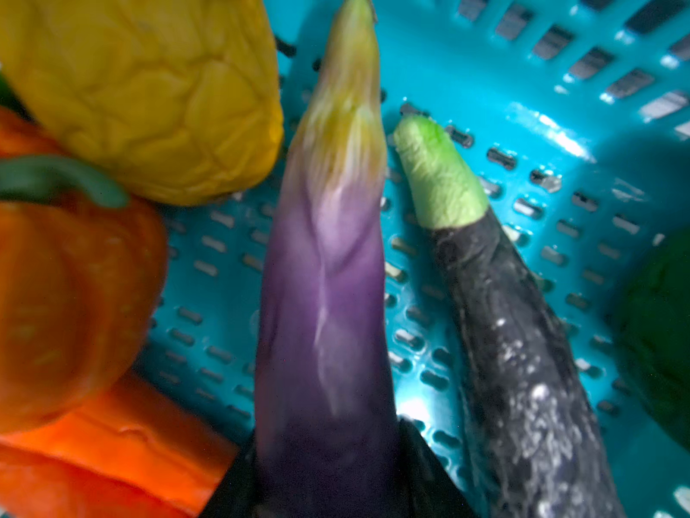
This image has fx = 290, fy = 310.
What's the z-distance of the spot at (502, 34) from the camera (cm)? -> ~9.3 centimetres
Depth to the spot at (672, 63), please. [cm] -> ~8.2 centimetres
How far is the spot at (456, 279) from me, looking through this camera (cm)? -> ~8.5 centimetres
